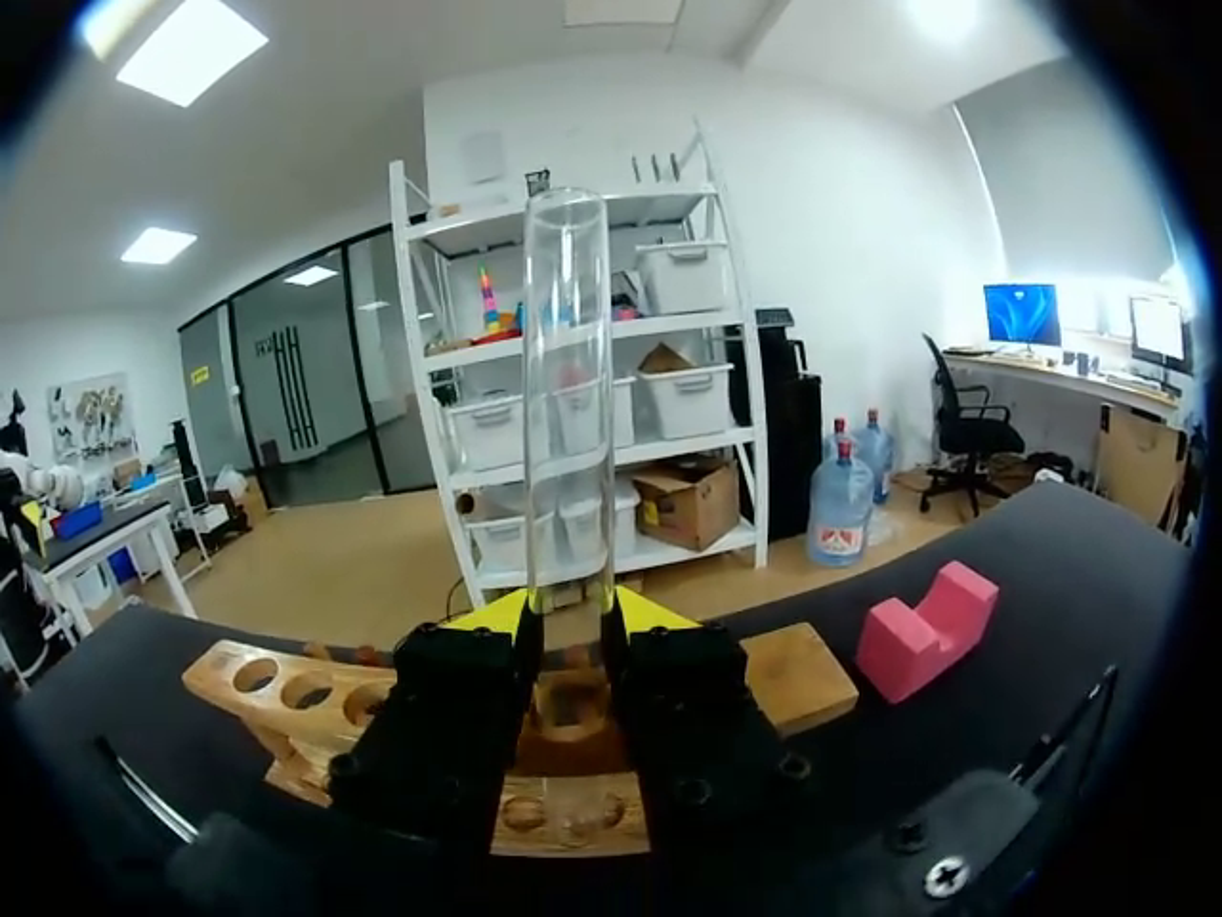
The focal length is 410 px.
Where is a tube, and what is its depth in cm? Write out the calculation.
Position in the image: (568, 383)
Edges: (524, 399), (610, 399)
Size in pixels = 610 - 524 = 86 px
Physical size ≈ 2.2 cm
Distance from the camera = focal length × physical size / size in pixels = 410 × 2.2 / 86 = 10.5 cm
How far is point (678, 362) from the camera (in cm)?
151.2
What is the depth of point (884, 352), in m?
1.76
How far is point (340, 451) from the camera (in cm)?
315.4
